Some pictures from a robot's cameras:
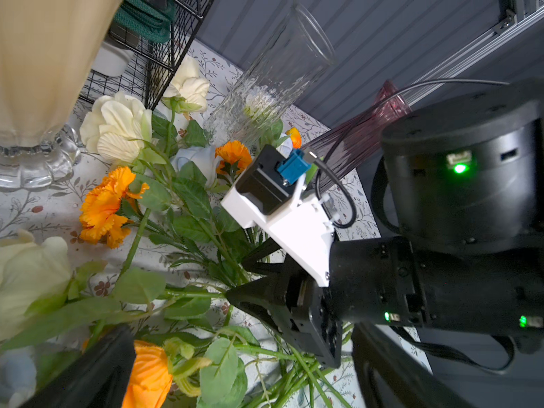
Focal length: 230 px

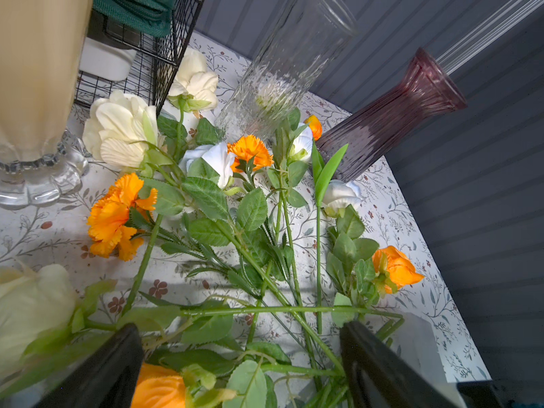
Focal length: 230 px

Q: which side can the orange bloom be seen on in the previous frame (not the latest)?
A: Left
